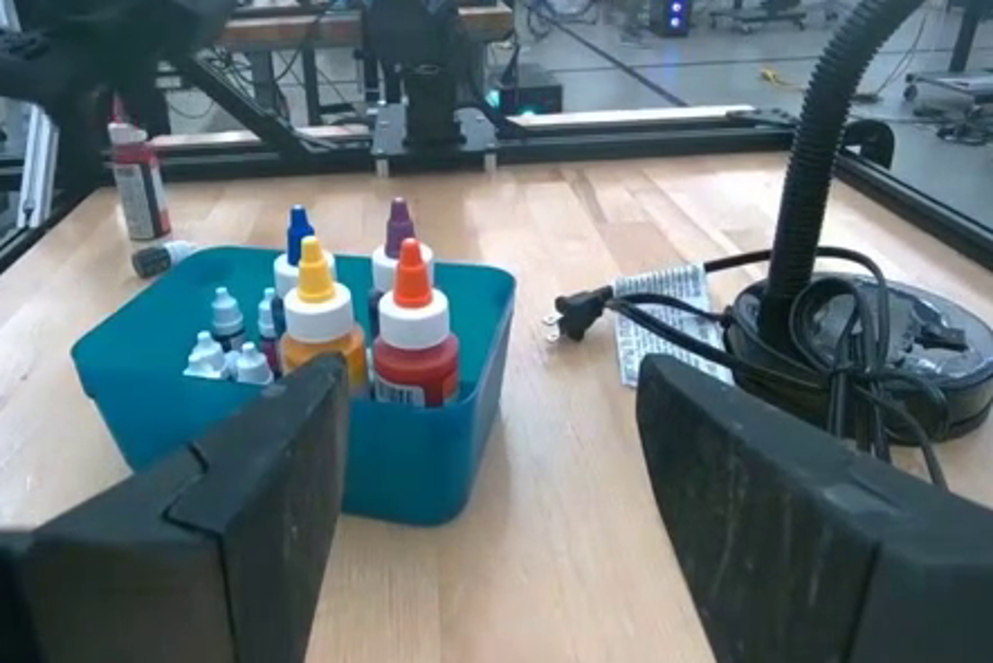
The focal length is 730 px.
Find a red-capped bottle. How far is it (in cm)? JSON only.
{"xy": [414, 351], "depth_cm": 27.1}
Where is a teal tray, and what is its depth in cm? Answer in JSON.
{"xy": [414, 446], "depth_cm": 27.7}
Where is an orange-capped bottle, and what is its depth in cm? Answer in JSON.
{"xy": [324, 331], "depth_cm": 28.2}
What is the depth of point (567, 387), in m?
0.39
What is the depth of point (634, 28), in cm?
400.2
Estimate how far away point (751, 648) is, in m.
0.08
